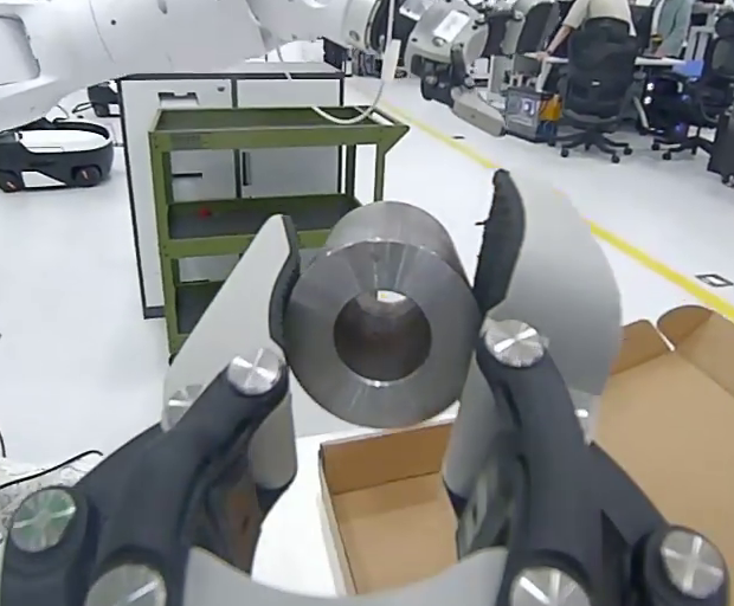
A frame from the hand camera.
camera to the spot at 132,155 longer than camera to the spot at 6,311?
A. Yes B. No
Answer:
B
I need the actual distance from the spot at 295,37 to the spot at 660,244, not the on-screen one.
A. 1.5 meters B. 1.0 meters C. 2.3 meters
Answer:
C
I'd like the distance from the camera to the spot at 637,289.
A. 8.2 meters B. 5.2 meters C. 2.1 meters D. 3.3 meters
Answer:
C
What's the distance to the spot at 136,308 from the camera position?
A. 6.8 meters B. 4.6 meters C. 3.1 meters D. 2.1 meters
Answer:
D
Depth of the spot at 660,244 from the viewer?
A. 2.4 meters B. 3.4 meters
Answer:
A
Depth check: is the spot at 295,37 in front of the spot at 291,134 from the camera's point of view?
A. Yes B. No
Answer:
A
